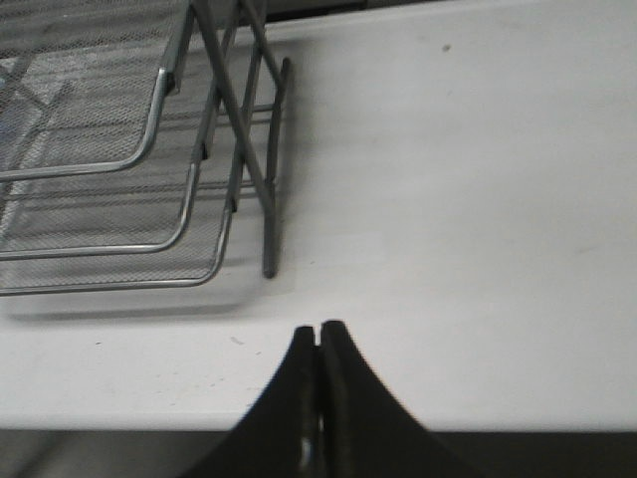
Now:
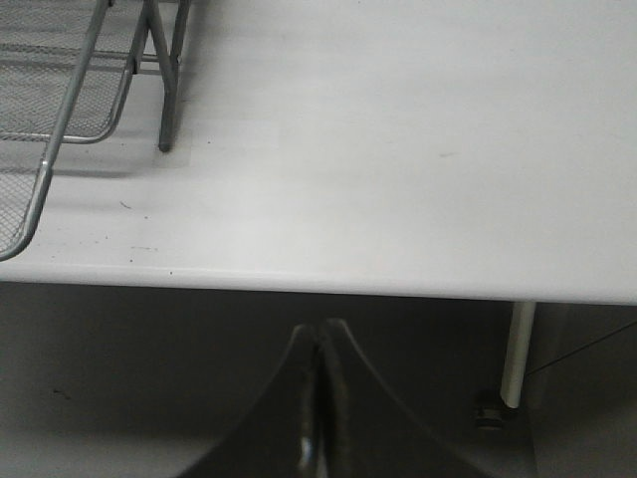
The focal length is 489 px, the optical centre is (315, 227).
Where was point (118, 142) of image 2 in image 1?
[224, 272]
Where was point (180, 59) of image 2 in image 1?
[275, 181]
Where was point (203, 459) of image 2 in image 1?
on the gripper
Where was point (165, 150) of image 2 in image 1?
[270, 276]
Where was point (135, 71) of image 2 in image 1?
[235, 209]
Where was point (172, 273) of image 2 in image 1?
hidden
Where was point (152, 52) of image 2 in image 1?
[249, 178]
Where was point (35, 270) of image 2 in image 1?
[156, 420]
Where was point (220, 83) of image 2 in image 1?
[316, 198]
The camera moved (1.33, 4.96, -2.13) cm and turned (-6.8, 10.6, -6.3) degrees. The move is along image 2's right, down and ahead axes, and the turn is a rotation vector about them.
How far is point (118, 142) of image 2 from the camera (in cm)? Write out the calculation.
Match in image 1: (224, 272)
Lens distortion: small
Without the rotation = (224, 272) rotated by (6.8, -10.6, 6.3) degrees = (125, 199)
Parallax in y = 199 - 142 = 57 px
Pixels from centre = 199 - 227 = -28 px
Depth = (focal length * move down - pixels from centre * move ahead) / parallax = (489 * 4.96 - (-28) * (-2.13)) / 57 = (2425.44 - 59.64) / 57 = 2365.8 / 57 = 41.5 cm
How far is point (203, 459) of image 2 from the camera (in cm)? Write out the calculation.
Match in image 1: it moves with the camera, so can't triangulate
Estimated depth ~ 6.4 cm
